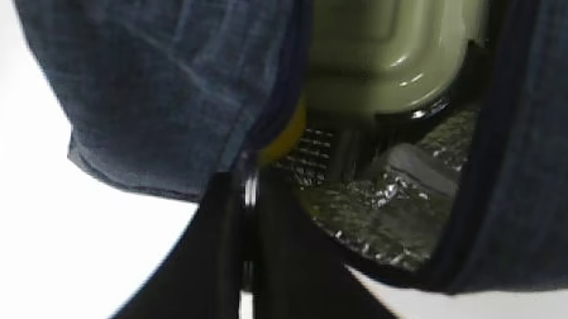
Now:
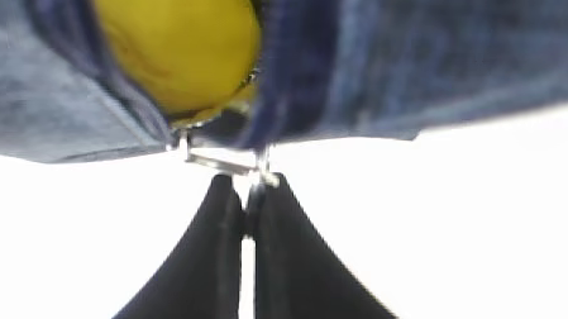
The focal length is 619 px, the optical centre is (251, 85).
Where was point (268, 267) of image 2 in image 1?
on the gripper
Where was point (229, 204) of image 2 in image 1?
on the gripper
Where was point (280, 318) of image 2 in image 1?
on the gripper
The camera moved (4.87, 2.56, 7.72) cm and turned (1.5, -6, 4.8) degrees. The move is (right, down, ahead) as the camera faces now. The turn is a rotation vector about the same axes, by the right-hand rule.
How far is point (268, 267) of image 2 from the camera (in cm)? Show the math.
Match in image 1: it moves with the camera, so can't triangulate
Estimated depth: about 8.6 cm
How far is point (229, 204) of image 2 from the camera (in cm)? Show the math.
Match in image 1: it moves with the camera, so can't triangulate
Estimated depth: about 10.1 cm
